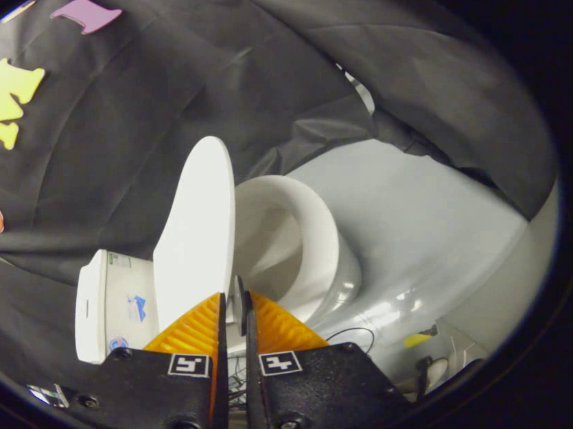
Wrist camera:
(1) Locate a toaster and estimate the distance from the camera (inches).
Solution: This photo doesn't show any toaster.
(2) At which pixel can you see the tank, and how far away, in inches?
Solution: (111,306), 13.8 inches
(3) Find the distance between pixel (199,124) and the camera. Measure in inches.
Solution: approx. 29.3 inches
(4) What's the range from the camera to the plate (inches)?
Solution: I don't see a plate.
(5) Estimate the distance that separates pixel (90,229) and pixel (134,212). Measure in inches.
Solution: approx. 11.6 inches
